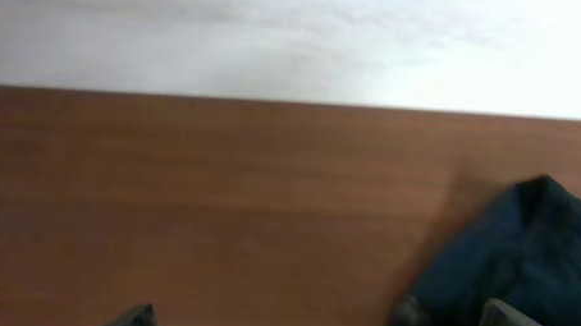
### how much further back is the point at (373, 85) compared to the point at (54, 287)
92 millimetres

### how far apart the point at (128, 90) and the point at (554, 123)
549 millimetres

### What's the camera's distance to the point at (370, 183)?
471 millimetres

### Please determine how far apart the point at (373, 85) and the point at (54, 287) are.
398 millimetres

### Please compute the straight-line distance between the point at (370, 183) and the point at (330, 187).
46 millimetres

### Estimate the camera's range to the point at (330, 187).
468 millimetres

### Please report the distance between the lens and the point at (27, 37).
472 millimetres

